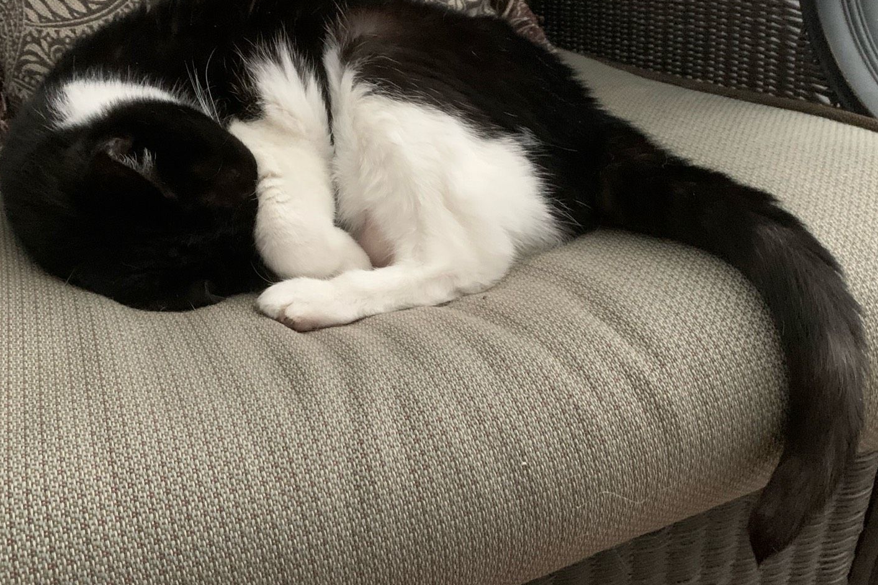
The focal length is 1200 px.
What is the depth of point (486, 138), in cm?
74.9
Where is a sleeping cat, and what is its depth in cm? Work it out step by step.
Pixel: (390, 180)
Edges: (36, 93), (855, 310)
Size in the image = sqrt((855 - 36)^2 + (310 - 93)^2) = 847 px
Physical size ≈ 52.6 cm
Depth = focal length * physical size / size in the image = 1200 * 52.6 / 847 = 74.5 cm
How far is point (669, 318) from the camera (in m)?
0.62
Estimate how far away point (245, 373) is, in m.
0.60
